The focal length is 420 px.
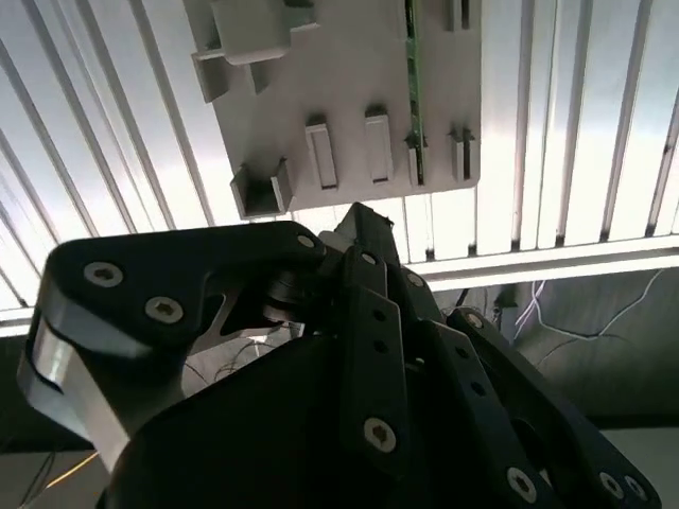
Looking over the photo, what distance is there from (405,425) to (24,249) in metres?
0.48

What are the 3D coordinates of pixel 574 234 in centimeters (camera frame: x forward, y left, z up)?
(38.5, -21.8, 1.5)

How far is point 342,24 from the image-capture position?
29.9 centimetres

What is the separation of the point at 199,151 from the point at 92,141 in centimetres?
9.4

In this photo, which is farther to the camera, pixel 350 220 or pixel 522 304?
pixel 522 304

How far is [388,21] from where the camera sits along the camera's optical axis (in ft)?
0.98

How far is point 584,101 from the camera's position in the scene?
32.4 centimetres

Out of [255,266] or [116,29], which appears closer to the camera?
[255,266]

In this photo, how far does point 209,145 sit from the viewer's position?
1.167 feet

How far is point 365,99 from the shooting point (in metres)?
0.32

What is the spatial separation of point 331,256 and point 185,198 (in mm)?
294

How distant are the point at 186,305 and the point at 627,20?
365 mm

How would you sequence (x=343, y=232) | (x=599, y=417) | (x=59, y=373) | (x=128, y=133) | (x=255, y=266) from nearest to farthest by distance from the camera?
(x=59, y=373) < (x=255, y=266) < (x=343, y=232) < (x=128, y=133) < (x=599, y=417)

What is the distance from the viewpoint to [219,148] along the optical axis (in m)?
0.36

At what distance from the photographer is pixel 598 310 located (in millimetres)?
1455

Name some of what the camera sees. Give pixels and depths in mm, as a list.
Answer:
- U-shaped bracket (260, 190): 362 mm
- ram (414, 86): 304 mm
- taller stepped block (249, 32): 181 mm

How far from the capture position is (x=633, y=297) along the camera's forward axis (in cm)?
142.7

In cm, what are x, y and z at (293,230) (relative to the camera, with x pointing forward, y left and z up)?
(11.8, 1.3, 0.6)
